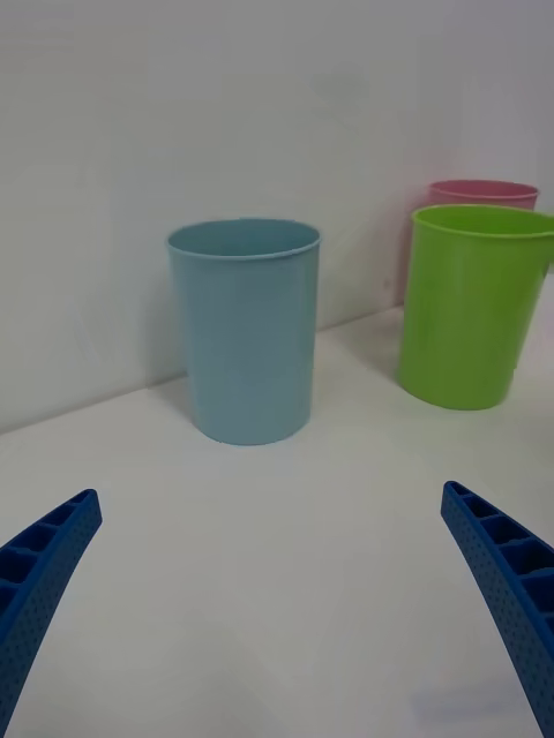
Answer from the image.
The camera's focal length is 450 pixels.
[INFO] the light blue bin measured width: 142 mm
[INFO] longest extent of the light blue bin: 265 mm
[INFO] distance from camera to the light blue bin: 444 mm
